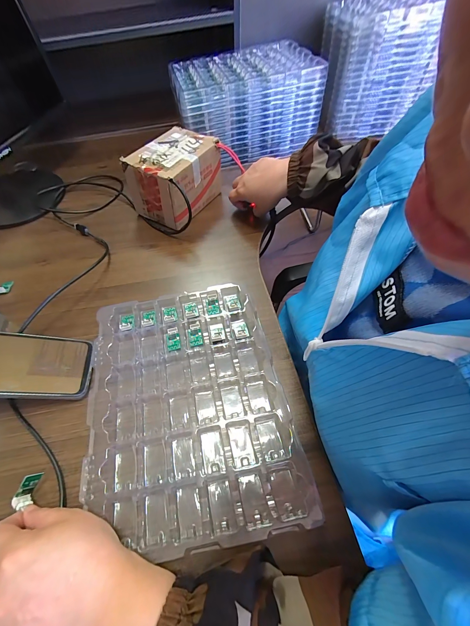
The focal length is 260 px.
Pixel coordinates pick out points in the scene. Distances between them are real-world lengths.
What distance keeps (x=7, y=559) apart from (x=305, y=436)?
0.253 metres

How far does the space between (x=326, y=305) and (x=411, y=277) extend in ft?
0.237

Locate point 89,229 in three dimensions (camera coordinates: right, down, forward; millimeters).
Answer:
(-269, -149, 458)

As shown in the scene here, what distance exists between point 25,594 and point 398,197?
0.358 metres

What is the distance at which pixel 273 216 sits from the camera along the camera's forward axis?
485 mm

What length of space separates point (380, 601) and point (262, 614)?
0.241ft

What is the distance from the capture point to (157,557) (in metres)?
0.185

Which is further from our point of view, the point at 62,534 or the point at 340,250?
the point at 340,250

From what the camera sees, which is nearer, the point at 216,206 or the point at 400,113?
the point at 216,206

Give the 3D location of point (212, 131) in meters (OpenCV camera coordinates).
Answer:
(-0.049, -0.357, 0.537)

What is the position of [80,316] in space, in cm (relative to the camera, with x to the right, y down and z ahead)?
(-22.6, 0.7, 35.4)

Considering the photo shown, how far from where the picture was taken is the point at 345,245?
0.865 feet

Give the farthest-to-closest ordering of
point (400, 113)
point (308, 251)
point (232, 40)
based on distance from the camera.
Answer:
point (308, 251)
point (232, 40)
point (400, 113)

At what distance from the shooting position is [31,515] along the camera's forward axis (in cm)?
19.1

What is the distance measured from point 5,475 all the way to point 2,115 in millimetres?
1115

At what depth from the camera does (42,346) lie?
0.287m

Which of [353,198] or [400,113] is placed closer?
[353,198]

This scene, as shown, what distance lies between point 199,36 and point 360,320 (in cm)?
76.7

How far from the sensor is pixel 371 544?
0.323 meters

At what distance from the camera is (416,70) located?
21.74 inches

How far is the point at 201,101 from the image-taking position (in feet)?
1.626

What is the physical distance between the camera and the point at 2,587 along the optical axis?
0.452 feet

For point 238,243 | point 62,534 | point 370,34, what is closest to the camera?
point 62,534
